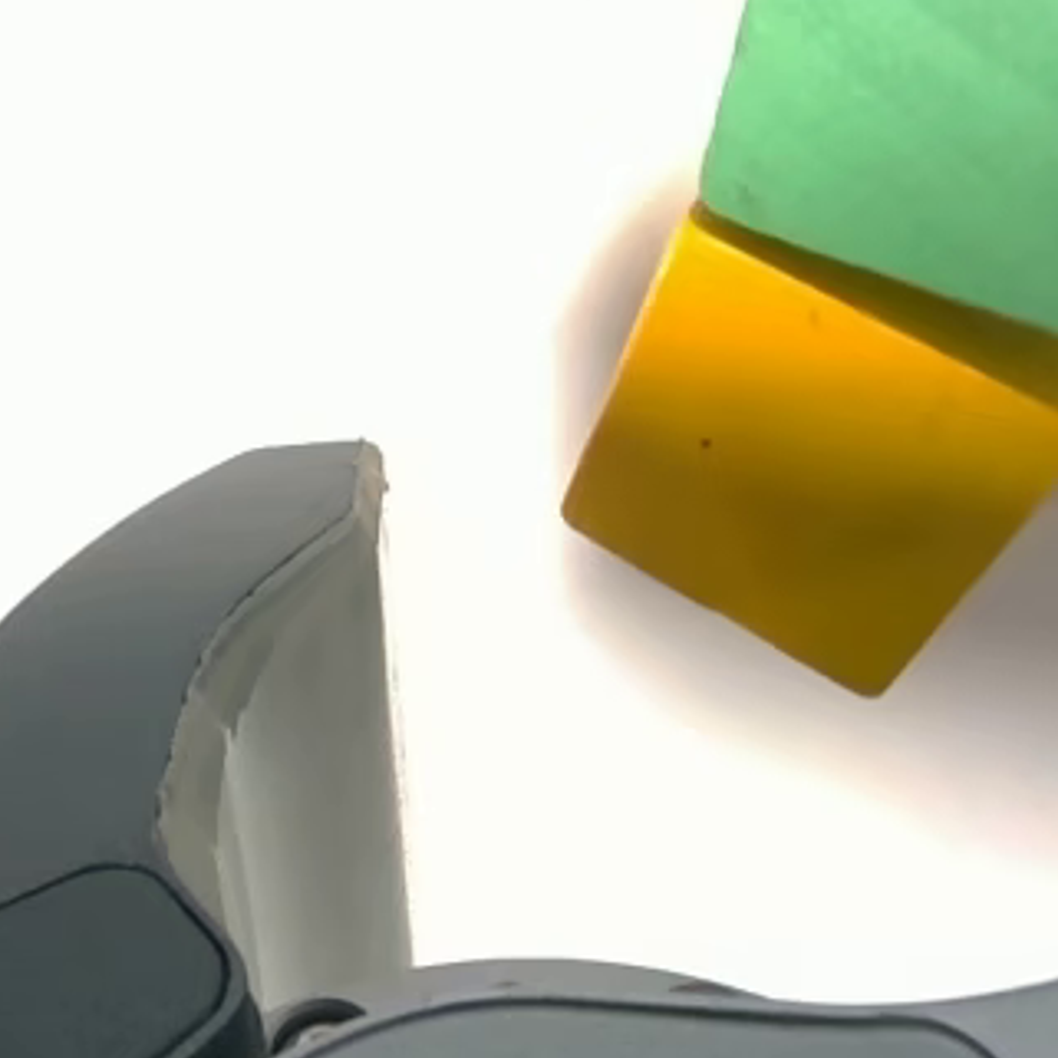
Any idea how wide the yellow cube is? Round it. Tell me briefly.
About 0.04 meters, judging by the image.

What's the range from the camera to the yellow cube? Round it. Answer in a sentence.
Its depth is about 0.12 meters.

